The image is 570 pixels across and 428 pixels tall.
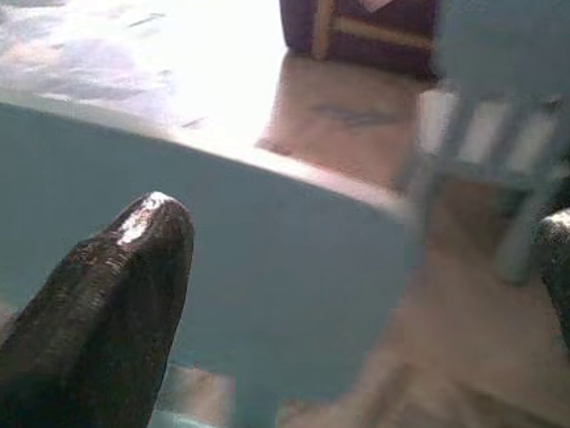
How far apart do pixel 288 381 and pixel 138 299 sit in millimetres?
374

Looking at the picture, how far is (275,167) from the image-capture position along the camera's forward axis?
358 millimetres

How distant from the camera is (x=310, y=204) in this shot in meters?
0.355

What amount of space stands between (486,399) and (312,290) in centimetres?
73.3

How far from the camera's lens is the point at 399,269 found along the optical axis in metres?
0.354

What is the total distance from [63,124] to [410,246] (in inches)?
10.04

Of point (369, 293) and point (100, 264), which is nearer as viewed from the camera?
point (100, 264)

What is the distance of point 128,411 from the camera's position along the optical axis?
7.5cm

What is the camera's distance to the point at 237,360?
0.436 m

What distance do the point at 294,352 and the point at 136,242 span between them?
0.352 metres

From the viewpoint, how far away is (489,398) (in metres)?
0.964

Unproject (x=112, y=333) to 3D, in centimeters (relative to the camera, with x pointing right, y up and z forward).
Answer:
(-2.1, -1.5, 6.9)

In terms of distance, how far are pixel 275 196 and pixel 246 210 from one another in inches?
0.95

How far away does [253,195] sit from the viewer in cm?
36.4

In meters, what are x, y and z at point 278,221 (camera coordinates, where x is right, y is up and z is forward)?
(-0.004, -0.005, 0.367)

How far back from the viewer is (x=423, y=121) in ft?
3.721

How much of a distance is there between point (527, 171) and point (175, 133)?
2.761 feet

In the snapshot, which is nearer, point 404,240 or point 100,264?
point 100,264

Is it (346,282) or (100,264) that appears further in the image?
(346,282)

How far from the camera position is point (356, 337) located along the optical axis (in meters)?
0.391

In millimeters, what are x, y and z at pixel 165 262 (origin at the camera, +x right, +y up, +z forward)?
(-19, -8, 87)
